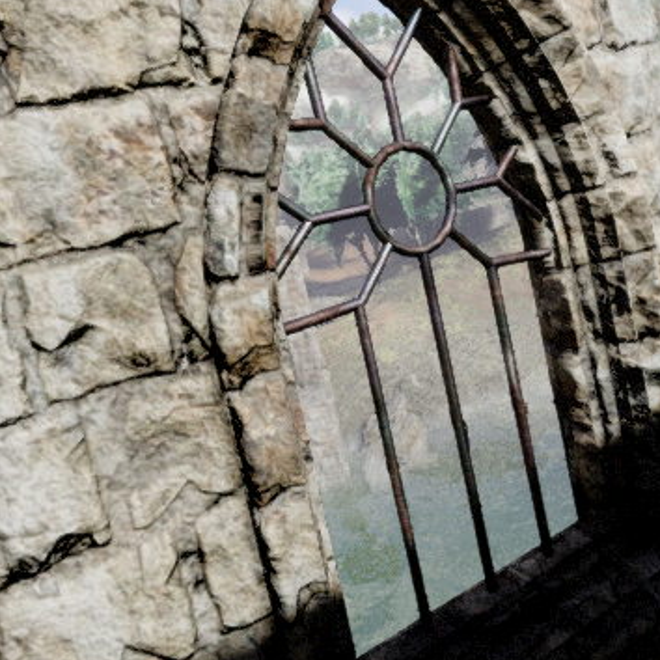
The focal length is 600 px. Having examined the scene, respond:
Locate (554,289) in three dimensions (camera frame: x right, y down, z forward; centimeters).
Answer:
(104, -20, 295)

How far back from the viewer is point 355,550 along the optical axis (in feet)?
65.4

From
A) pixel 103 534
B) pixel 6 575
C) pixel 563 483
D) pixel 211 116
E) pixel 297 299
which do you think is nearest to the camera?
pixel 6 575

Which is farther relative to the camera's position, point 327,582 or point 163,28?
point 327,582

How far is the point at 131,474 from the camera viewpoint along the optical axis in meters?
1.69

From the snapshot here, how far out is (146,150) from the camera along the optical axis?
65.6 inches

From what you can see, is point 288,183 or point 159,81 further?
point 288,183

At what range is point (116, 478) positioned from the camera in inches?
65.7

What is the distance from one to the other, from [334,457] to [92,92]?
2296 cm

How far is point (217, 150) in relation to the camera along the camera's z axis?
1724 millimetres

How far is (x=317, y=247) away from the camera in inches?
2686

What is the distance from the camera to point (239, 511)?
73.9 inches

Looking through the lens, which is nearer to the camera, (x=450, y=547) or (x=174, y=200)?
(x=174, y=200)

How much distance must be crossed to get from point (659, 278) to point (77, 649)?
8.91ft

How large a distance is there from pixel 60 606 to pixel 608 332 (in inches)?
98.3

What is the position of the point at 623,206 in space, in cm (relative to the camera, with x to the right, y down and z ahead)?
(129, -56, 278)

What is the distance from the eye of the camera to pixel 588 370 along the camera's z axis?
2.98 m

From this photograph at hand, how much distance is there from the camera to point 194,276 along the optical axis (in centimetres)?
177

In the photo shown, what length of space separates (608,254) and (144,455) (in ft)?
7.24

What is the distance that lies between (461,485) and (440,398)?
601cm

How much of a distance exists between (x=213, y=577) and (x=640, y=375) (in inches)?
82.9

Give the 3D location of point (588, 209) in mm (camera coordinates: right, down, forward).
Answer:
(1139, -551, 2783)

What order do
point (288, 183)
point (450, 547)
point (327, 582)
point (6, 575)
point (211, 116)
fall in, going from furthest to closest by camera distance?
point (288, 183), point (450, 547), point (327, 582), point (211, 116), point (6, 575)
